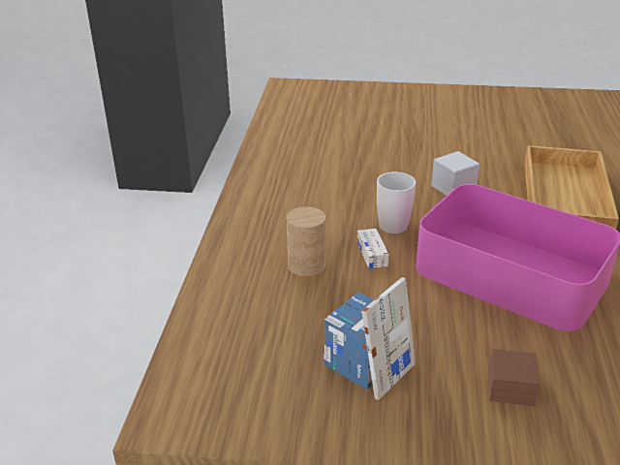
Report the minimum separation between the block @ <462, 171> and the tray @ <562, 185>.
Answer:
82 millimeters
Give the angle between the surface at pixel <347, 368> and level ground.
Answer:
90°
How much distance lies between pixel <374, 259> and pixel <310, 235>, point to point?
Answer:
104 millimeters
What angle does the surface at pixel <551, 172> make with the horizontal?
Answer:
0°
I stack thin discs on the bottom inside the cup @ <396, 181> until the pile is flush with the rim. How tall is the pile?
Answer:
76 millimeters
